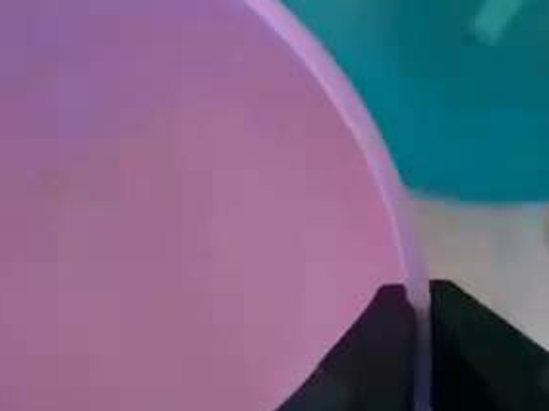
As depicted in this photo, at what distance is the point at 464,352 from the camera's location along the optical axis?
0.247 ft

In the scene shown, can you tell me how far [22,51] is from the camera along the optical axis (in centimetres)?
13.7

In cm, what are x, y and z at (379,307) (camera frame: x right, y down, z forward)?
(1.6, 1.5, 9.0)

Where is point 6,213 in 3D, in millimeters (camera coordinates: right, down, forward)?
(-61, 2, 155)

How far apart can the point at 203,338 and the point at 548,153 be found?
4.12 inches

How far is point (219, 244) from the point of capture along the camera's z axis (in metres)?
0.14

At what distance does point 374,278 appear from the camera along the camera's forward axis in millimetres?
120

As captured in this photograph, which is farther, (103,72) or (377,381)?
(103,72)

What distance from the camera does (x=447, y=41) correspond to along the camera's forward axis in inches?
8.51

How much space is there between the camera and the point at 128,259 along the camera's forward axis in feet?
0.50

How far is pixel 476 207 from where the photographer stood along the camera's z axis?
0.23m

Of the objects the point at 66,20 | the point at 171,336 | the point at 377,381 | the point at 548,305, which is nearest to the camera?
the point at 377,381

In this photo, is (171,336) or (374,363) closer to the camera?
(374,363)

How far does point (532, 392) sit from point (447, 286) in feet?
0.12

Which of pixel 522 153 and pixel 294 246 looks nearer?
pixel 294 246

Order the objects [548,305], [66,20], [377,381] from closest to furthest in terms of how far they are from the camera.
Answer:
[377,381], [66,20], [548,305]

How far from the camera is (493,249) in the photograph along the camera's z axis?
9.02 inches

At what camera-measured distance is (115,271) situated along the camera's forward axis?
0.503 feet

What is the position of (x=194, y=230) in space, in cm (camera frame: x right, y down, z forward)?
(-1.7, 0.6, 14.6)

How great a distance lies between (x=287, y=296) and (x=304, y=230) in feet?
0.05

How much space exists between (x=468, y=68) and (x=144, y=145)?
121mm
